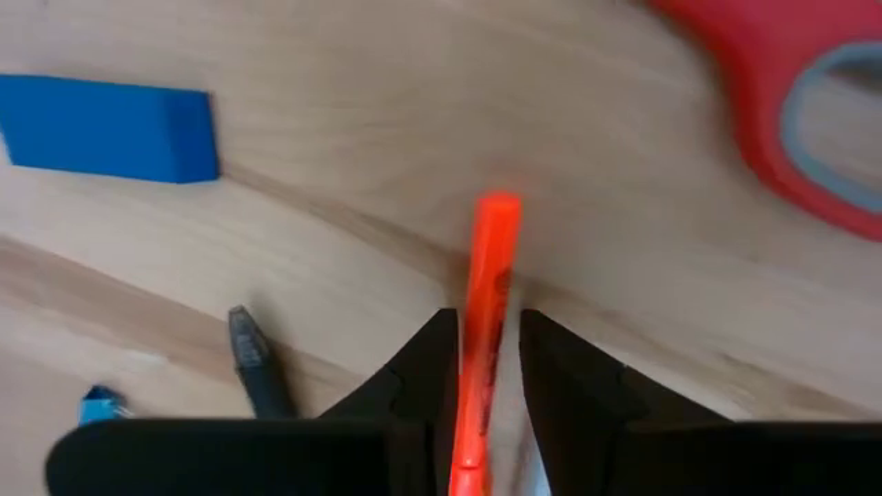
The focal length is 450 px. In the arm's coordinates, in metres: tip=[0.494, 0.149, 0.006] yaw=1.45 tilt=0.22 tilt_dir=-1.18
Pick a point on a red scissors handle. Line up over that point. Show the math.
Red scissors handle: pixel (779, 110)
Where the gripper would land: (485, 325)
Offset right in the picture ~ 0.051 m
Offset up in the picture ~ 0.053 m
Picture right, in the arm's axes = (cos(yaw), sin(yaw)) = (cos(1.45), sin(1.45)) = (0.121, 0.993)
Picture up, in the arm's axes = (-sin(yaw), cos(yaw)) = (-0.993, 0.121)
Move = offset right * picture right + offset up * picture up = 0.051 * (0.121, 0.993) + 0.053 * (-0.993, 0.121) = (-0.046, 0.057) m
Target = tip + move = (0.494, 0.149) + (-0.046, 0.057) = (0.448, 0.206) m
Distance to move = sqrt((-0.046)**2 + 0.057**2) = 0.073 m
Lined up before moving (within 0.02 m)? 0.073 >= 0.02, so no
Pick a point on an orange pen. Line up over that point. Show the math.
Orange pen: pixel (487, 276)
Where the gripper would land: (485, 325)
Offset right in the picture ~ -0.001 m
Offset up in the picture ~ 0.014 m
Picture right, in the arm's axes = (cos(yaw), sin(yaw)) = (cos(1.45), sin(1.45)) = (0.121, 0.993)
Picture up, in the arm's axes = (-sin(yaw), cos(yaw)) = (-0.993, 0.121)
Move = offset right * picture right + offset up * picture up = -0.001 * (0.121, 0.993) + 0.014 * (-0.993, 0.121) = (-0.014, 0.001) m
Target = tip + move = (0.494, 0.149) + (-0.014, 0.001) = (0.480, 0.150) m
Distance to move = sqrt((-0.014)**2 + 0.001**2) = 0.014 m
Lined up before moving (within 0.02 m)? 0.014 < 0.02, so yes
